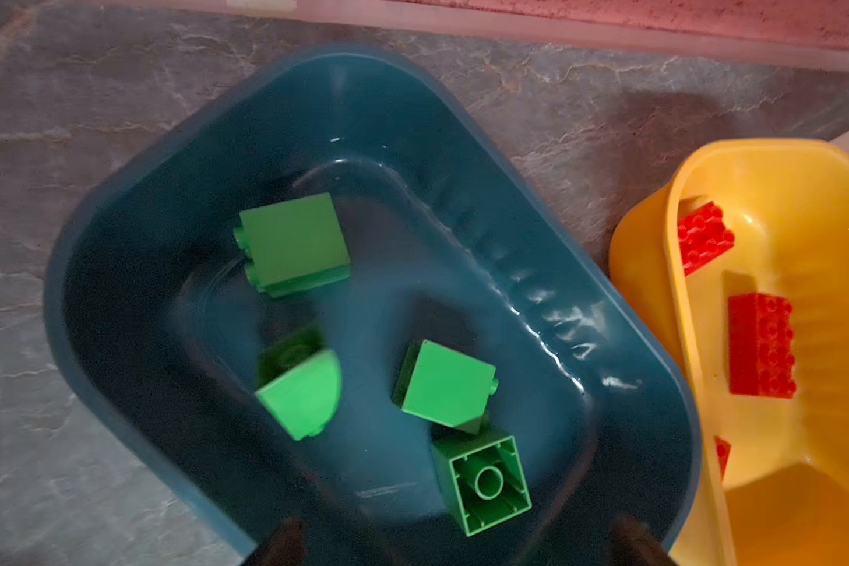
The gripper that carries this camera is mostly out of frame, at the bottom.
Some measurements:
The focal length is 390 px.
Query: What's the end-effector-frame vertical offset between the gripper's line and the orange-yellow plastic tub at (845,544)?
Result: down by 0.141 m
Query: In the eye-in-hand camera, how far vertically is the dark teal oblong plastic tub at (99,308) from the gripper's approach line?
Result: up by 0.030 m
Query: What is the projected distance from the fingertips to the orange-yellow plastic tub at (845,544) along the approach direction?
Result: 0.095 m
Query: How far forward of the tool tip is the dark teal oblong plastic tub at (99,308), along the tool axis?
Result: 0.061 m
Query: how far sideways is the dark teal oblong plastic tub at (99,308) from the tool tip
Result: left by 0.120 m
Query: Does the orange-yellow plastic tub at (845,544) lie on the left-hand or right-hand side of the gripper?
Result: right
